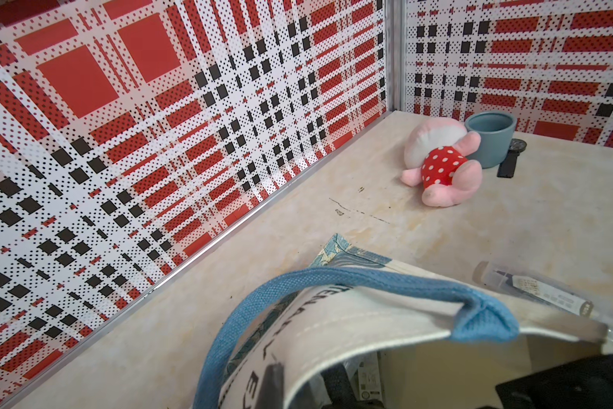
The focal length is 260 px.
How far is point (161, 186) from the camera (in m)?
0.52
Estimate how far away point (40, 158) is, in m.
0.40
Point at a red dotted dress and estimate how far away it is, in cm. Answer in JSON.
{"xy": [443, 162], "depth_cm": 45.2}
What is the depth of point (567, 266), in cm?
34.4
